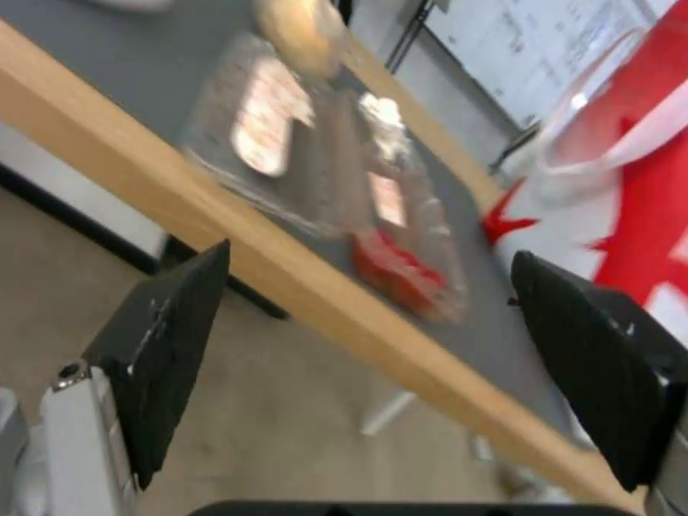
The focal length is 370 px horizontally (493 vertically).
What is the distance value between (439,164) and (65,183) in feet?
3.26

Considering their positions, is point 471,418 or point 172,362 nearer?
point 172,362

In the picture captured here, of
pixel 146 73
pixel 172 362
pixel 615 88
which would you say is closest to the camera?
pixel 172 362

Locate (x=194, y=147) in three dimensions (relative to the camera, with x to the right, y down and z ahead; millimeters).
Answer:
(-88, -49, 215)

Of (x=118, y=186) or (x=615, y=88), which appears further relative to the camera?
(x=615, y=88)

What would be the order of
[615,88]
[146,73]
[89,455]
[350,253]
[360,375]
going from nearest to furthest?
[89,455] < [146,73] < [350,253] < [615,88] < [360,375]

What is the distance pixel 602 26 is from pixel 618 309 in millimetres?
3382

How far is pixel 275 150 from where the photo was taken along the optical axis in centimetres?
27.0

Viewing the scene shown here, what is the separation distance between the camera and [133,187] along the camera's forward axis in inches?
7.15

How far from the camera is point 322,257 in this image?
0.25 metres

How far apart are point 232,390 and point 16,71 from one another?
1099 mm

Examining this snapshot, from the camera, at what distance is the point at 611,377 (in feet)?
0.28

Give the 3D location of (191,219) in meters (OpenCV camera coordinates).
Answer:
(-0.081, -0.015, 0.193)

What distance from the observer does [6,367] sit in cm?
82.9

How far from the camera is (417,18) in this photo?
8.250 feet

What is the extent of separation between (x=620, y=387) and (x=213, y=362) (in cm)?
120.6

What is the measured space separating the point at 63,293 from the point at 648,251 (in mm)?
1219

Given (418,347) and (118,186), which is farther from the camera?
(418,347)

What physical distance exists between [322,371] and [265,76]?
119.7cm

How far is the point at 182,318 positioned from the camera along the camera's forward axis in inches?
3.77

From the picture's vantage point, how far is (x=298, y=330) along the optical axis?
1443 mm

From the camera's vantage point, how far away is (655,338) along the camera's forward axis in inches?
3.24

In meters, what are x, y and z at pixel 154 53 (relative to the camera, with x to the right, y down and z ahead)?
(-0.126, -0.102, 0.241)
